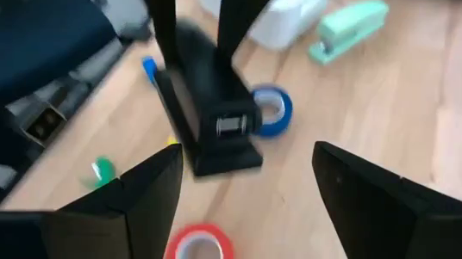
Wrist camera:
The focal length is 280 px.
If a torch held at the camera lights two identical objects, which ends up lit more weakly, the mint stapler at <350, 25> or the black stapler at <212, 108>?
the mint stapler
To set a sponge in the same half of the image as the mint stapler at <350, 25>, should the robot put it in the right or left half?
right
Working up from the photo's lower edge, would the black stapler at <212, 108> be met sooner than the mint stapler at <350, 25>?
yes
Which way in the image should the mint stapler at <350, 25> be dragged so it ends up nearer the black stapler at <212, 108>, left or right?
left
